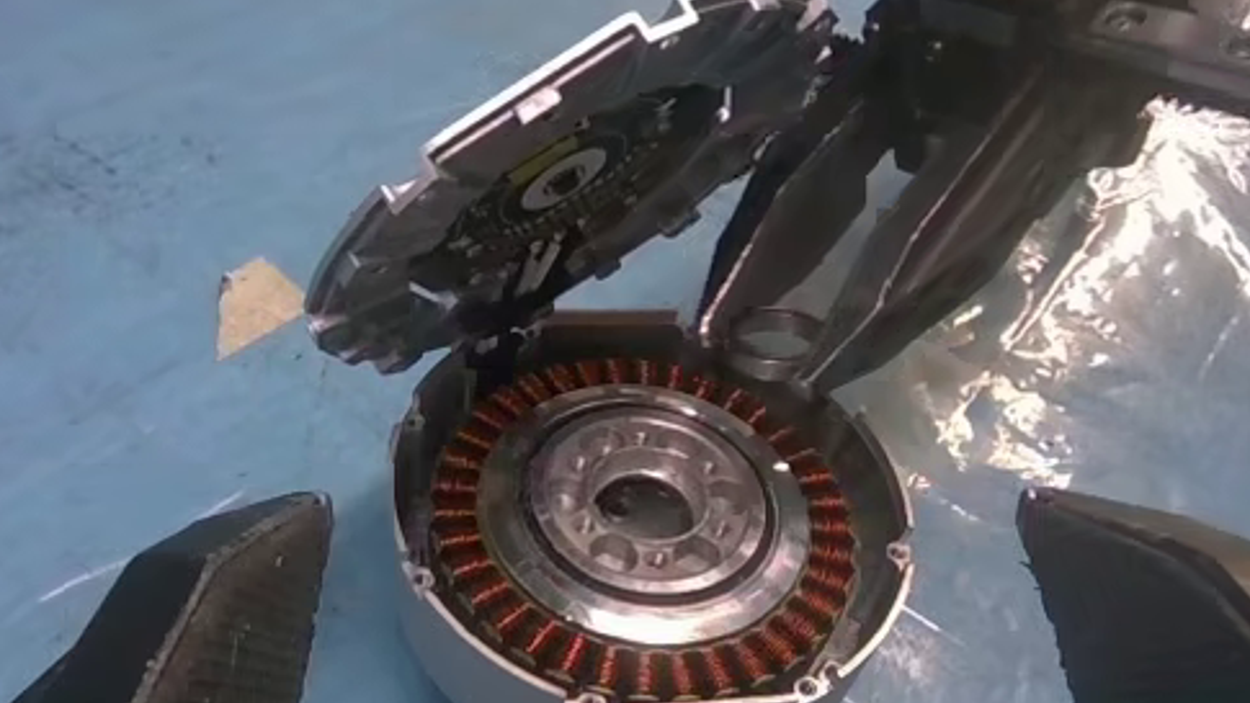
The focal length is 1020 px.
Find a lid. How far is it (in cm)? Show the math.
Location: (596, 158)
Edge pixels: (315, 338), (829, 8)
Size in the image = sqrt((829 - 315)**2 + (338 - 8)**2) = 611 px
Real size ~ 8.6 cm
Depth = focal length * real size / size in the image = 1020 * 8.6 / 611 = 14.4 cm
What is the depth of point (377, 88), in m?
0.321
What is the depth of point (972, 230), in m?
0.167
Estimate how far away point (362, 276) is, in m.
0.137
